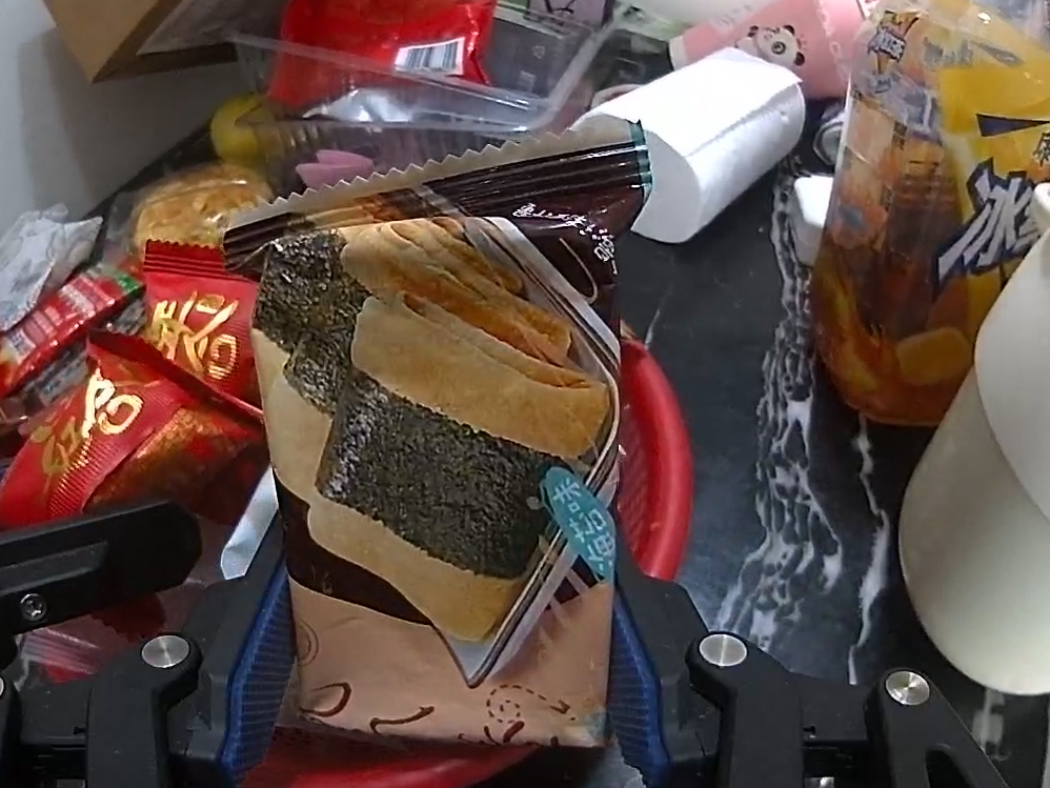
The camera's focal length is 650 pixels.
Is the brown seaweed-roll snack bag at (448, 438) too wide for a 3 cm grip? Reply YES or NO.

YES

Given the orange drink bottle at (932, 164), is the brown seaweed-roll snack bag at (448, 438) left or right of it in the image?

left

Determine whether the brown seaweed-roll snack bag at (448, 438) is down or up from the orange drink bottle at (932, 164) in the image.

down

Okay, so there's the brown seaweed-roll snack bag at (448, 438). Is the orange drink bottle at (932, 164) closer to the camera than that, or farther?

farther

